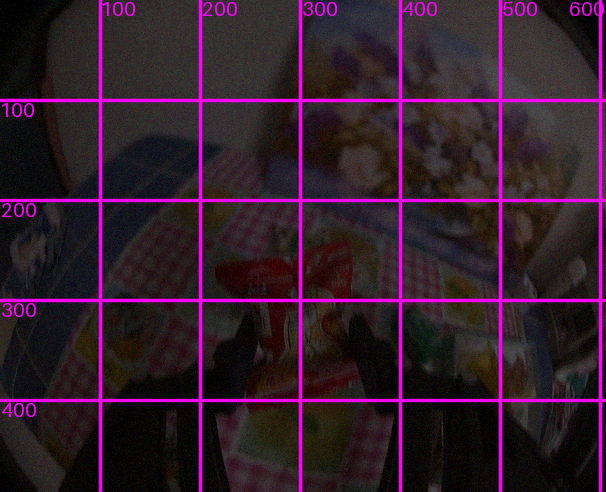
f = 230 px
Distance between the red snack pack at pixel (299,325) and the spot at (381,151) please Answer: 0.32 m
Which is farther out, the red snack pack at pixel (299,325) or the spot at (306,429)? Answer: the spot at (306,429)
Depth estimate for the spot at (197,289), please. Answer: 0.27 m
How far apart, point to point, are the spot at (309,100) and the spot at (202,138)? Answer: 0.32 m
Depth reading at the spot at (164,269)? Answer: 0.28 m
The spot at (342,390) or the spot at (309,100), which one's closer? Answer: the spot at (342,390)
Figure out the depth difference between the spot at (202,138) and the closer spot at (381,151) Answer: 0.16 m
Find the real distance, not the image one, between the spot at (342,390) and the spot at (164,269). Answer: 0.27 m
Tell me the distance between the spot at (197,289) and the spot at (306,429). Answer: 0.21 m
